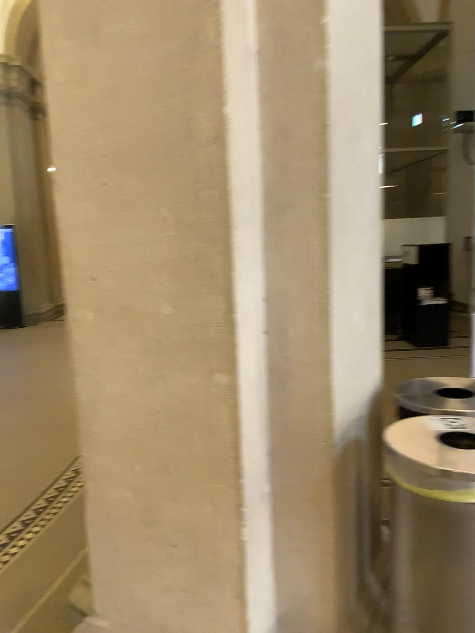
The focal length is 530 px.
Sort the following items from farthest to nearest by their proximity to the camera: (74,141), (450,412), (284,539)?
(450,412), (284,539), (74,141)

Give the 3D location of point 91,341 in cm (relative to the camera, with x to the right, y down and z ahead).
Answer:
(-40, 7, 145)

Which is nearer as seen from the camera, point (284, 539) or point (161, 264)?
point (161, 264)

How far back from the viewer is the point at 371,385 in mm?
1680

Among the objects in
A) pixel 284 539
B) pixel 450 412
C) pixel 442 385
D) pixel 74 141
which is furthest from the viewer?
pixel 442 385

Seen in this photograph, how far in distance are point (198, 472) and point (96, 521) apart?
43 centimetres

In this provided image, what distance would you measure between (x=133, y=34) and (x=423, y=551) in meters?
1.49

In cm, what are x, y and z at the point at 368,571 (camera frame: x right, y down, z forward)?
(42, 84, 171)

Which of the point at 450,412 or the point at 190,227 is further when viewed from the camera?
the point at 450,412

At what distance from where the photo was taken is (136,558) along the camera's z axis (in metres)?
1.50

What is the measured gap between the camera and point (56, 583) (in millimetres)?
2197

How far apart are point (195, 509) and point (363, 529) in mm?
616

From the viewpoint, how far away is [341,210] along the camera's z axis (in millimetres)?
1358

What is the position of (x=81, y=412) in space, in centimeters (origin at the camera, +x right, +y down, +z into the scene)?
(-45, 28, 151)

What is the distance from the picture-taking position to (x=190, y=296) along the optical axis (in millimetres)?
1282

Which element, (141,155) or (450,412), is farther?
(450,412)

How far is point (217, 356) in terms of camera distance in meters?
1.27

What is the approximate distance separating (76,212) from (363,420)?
40.9 inches

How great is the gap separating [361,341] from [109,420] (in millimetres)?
759

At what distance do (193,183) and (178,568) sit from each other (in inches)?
40.3

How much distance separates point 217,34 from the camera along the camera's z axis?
1.15m

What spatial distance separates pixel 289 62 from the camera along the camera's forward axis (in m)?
1.27

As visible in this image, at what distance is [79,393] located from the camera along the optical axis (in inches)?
58.8
